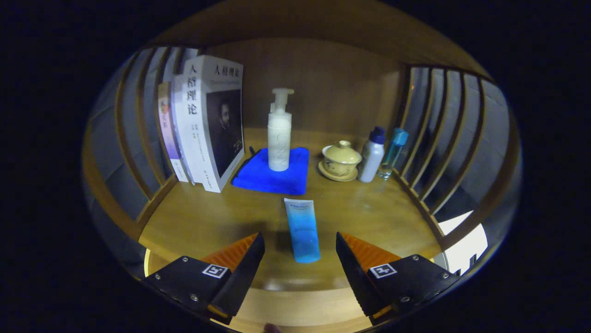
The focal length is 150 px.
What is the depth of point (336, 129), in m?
0.362
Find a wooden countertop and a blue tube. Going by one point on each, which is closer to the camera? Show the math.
Wooden countertop: pixel (199, 217), depth ~ 19.7 cm
Blue tube: pixel (302, 230), depth ~ 17.3 cm
Depths: 17.3 < 19.7
Closer: blue tube
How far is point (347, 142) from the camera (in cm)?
29.8
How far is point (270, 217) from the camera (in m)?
0.222
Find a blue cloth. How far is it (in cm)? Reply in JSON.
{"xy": [272, 178], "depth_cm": 27.5}
